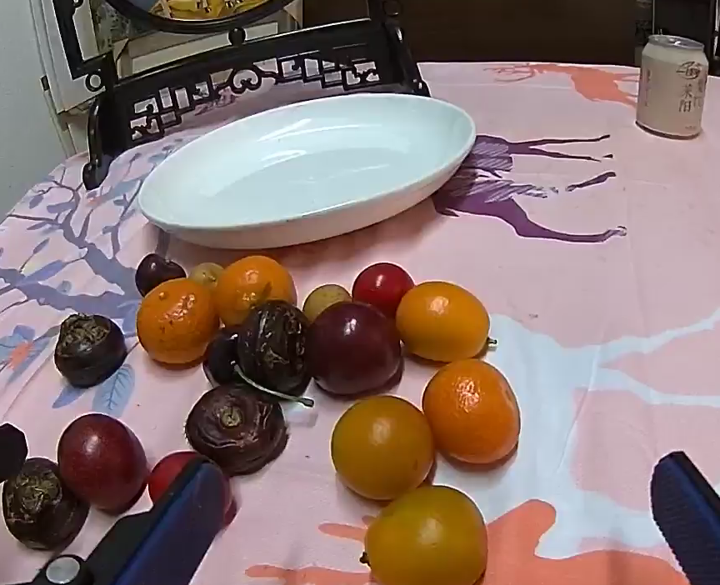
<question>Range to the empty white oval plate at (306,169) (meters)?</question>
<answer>0.409 meters, roughly.</answer>
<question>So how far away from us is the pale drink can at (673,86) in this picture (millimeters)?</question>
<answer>It's 359 millimeters away.</answer>
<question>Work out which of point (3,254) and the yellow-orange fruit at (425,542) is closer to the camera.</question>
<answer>Going with the yellow-orange fruit at (425,542).</answer>
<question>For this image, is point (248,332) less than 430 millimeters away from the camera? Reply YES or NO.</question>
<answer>YES.</answer>
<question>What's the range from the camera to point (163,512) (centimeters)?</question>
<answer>I'd estimate 8.7 centimeters.</answer>
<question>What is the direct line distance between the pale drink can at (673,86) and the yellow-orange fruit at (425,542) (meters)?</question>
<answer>Estimated: 0.423 meters.</answer>
